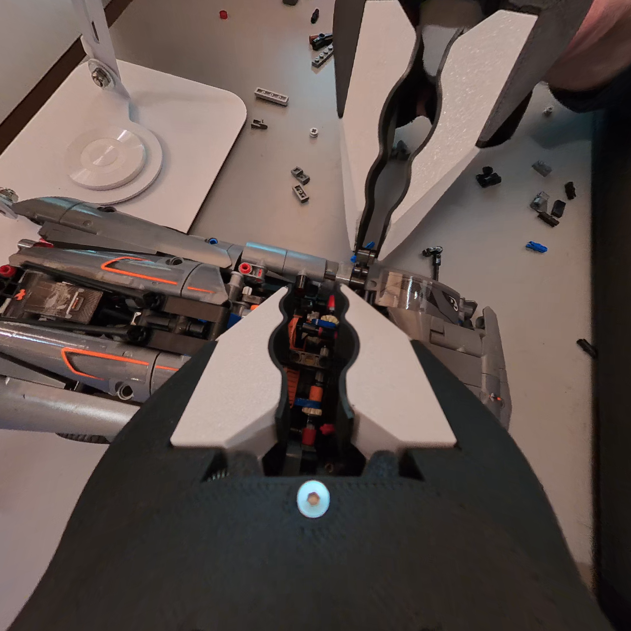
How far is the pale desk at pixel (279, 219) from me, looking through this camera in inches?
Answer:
8.6 inches.
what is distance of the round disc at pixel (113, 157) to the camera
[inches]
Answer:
8.4 inches.
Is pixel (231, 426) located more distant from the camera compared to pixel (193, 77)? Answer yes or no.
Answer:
No.
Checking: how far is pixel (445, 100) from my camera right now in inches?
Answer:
4.3 inches.
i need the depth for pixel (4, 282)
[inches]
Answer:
5.1 inches.
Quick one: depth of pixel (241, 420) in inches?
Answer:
2.6 inches.
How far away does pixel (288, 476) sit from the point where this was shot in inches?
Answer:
4.9 inches.
